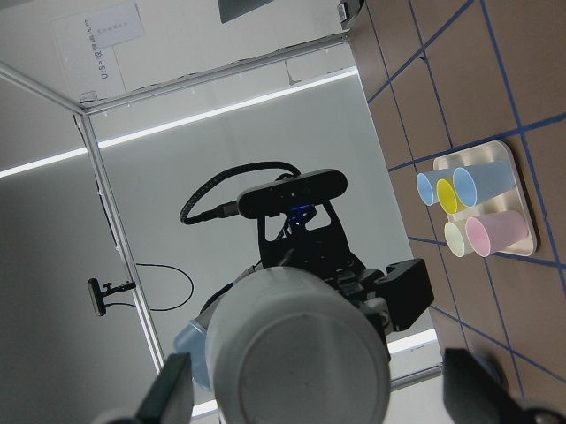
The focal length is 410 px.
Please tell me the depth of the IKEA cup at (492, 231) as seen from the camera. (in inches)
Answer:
Its depth is about 29.1 in.
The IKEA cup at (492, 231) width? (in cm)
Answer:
The IKEA cup at (492, 231): about 6.7 cm.
